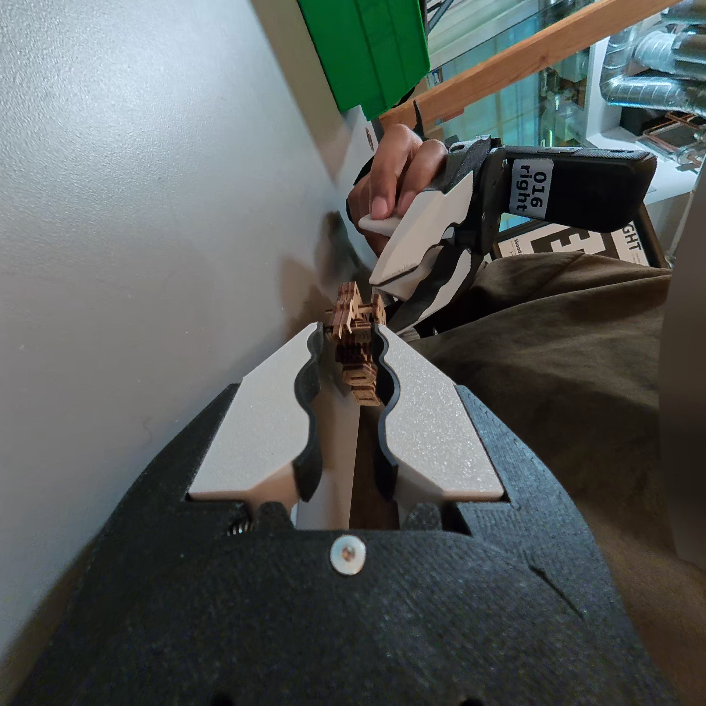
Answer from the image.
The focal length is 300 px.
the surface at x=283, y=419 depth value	8.1 cm
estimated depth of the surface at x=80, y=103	8.5 cm
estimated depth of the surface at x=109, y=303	8.2 cm
